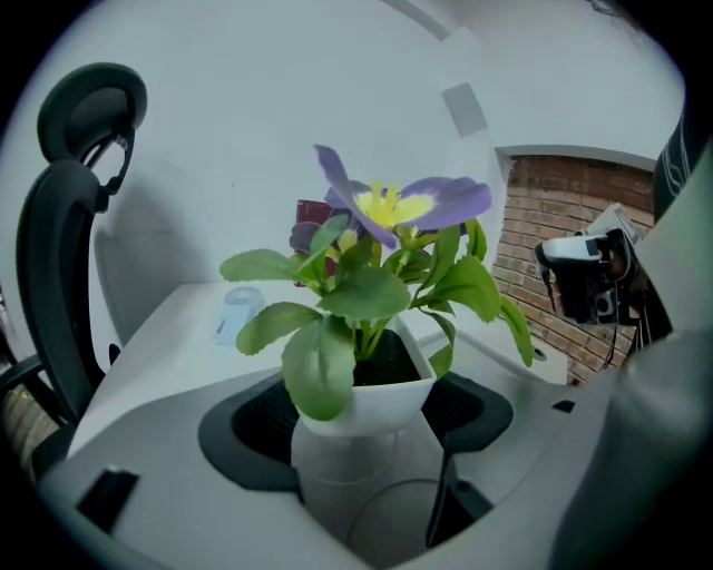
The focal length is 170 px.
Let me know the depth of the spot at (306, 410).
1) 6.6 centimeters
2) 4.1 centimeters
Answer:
1
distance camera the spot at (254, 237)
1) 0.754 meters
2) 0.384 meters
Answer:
2
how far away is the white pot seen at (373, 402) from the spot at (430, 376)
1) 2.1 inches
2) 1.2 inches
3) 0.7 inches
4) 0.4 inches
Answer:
2
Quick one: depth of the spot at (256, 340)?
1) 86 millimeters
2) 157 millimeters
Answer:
1
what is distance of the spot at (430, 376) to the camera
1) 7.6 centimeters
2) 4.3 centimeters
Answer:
1
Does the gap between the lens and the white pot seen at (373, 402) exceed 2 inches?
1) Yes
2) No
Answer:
1
